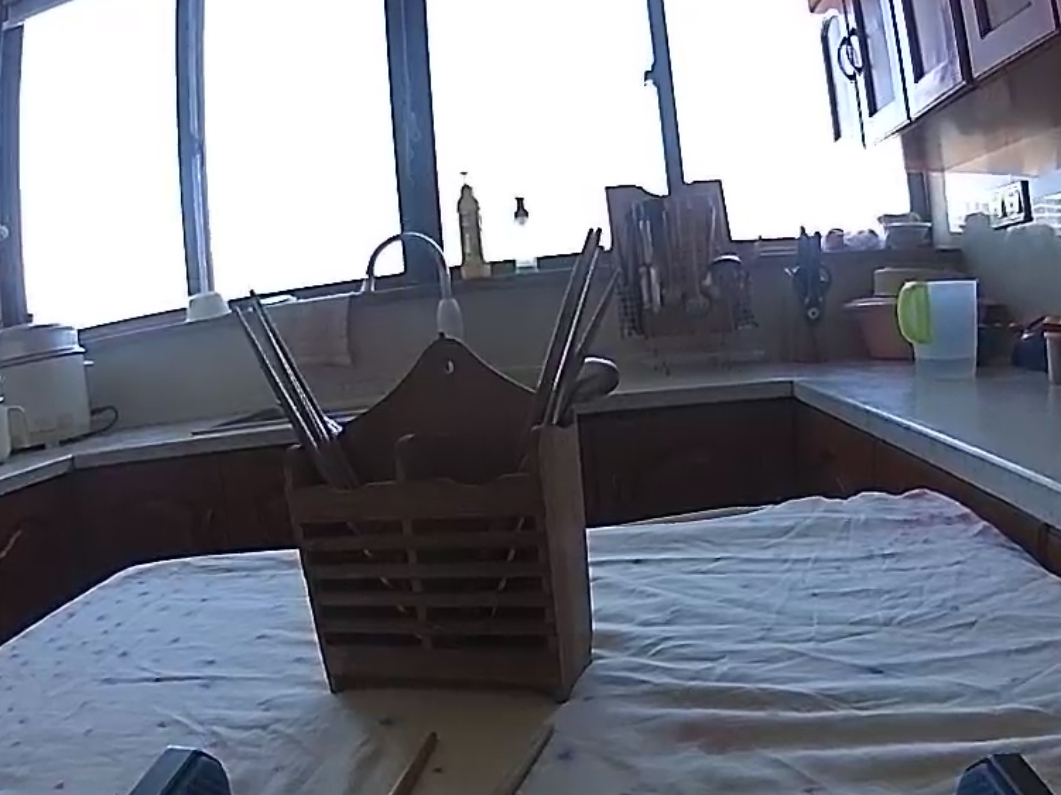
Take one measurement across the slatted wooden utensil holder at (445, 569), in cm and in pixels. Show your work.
Actual size ≈ 18.8 cm
Edges: (425, 351), (447, 685)
Apparent size = √((447 - 425)² + (685 - 351)²) = 335 px
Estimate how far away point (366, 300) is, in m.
2.01
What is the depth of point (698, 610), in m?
0.54
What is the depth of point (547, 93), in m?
2.10
